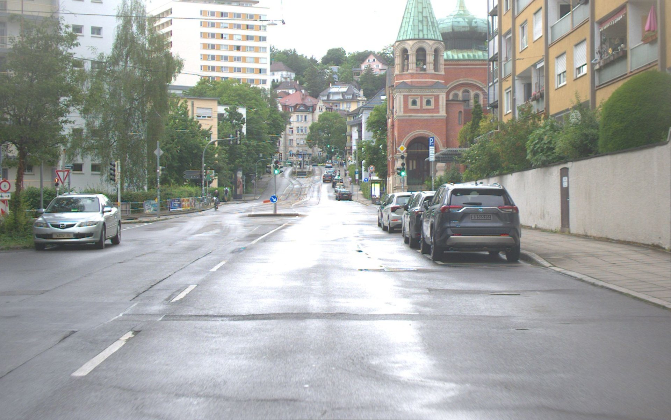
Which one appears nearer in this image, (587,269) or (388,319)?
(388,319)

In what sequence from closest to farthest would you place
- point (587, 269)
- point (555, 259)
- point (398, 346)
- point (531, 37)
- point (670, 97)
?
1. point (398, 346)
2. point (587, 269)
3. point (555, 259)
4. point (670, 97)
5. point (531, 37)

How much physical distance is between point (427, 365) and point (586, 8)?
41323 mm

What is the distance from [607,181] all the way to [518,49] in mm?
37805

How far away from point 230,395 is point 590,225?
25.4 meters

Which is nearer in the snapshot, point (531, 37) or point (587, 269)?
point (587, 269)

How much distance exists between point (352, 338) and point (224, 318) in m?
2.41

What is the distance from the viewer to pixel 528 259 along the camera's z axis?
26307 mm

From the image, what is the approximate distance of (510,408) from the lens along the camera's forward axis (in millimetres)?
8680

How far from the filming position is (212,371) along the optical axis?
1026 centimetres

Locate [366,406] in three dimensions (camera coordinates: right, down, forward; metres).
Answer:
(0.24, 1.46, 8.77)

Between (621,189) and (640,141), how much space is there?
1.49 meters

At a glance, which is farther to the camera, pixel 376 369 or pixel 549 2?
pixel 549 2

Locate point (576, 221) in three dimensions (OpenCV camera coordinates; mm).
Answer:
(7178, 458, 35358)

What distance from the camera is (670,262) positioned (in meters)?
23.1

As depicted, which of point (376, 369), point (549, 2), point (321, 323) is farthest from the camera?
point (549, 2)

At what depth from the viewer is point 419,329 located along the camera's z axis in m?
13.2

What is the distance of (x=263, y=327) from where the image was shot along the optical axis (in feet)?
44.1

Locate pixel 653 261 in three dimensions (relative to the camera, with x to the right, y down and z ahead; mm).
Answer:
(6257, 1081, 23408)

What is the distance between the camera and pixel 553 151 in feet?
124

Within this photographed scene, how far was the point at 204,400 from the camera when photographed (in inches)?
353

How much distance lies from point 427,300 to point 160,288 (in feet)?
14.2

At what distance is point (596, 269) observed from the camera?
22741mm
